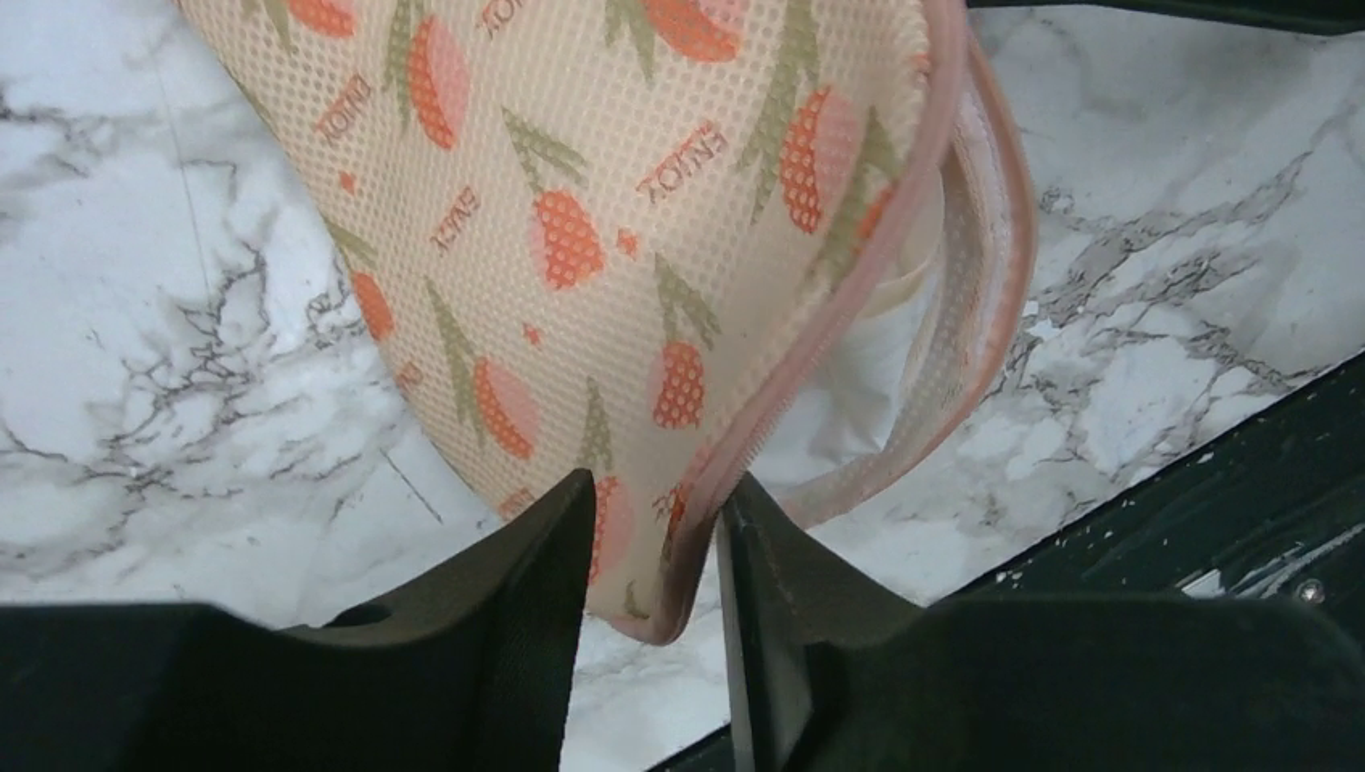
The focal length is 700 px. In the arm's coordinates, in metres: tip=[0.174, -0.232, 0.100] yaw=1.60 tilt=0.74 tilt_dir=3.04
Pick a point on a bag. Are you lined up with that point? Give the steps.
Bag: pixel (623, 180)
Where the gripper would land if it went straight down: (654, 479)
Offset right in the image ~ -0.005 m
Offset up in the image ~ 0.064 m
Image right, in the arm's axes = (cos(yaw), sin(yaw)) = (cos(1.60), sin(1.60)) = (-0.029, 1.000)
Image up, in the arm's axes = (-sin(yaw), cos(yaw)) = (-1.000, -0.029)
Move = offset right * image right + offset up * image up = -0.005 * (-0.029, 1.000) + 0.064 * (-1.000, -0.029) = (-0.064, -0.007) m
Goal = tip + move = (0.174, -0.232) + (-0.064, -0.007) = (0.110, -0.239) m
Distance to move = sqrt((-0.064)**2 + (-0.007)**2) = 0.064 m
Lined up (within 0.02 m)? 0.064 >= 0.02, so no
